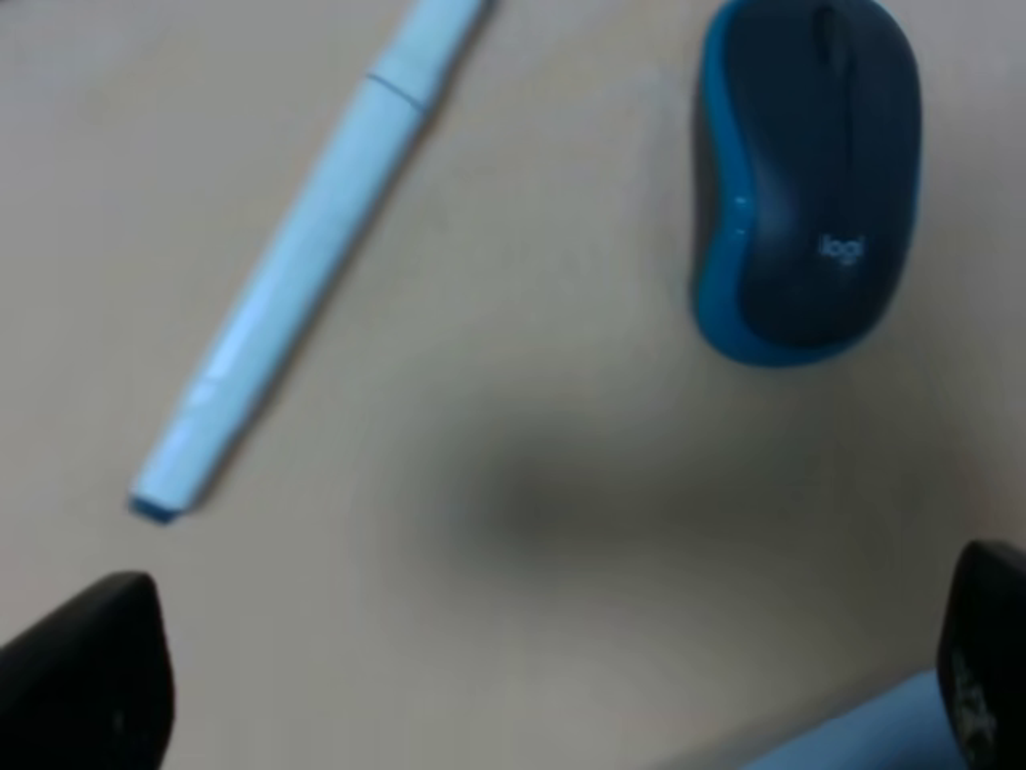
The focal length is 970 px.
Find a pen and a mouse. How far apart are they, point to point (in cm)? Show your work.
Pen: pixel (303, 255), depth ~ 24.3 cm
Mouse: pixel (808, 177), depth ~ 23.7 cm
Gap across the image ~ 12.5 cm
Depth gap = 24.3 - 23.7 = 0.6 cm
Total distance = sqrt(gap across the image**2 + depth gap**2) = sqrt(12.5**2 + 0.6**2) = 12.5 cm
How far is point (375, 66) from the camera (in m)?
0.25
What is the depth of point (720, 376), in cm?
27.9
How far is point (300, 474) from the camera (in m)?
0.26
